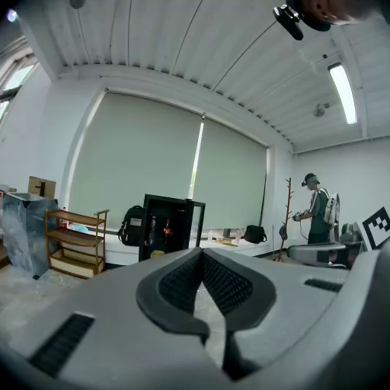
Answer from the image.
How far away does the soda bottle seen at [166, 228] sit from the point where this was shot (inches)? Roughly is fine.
48 in
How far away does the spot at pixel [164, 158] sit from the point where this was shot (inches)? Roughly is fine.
65 in
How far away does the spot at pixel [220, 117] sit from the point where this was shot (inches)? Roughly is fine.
73 in
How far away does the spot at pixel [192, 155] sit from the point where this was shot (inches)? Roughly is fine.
71 in
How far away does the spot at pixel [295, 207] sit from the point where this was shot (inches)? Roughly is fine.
95 in
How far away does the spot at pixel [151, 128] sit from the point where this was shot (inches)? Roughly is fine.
61 in
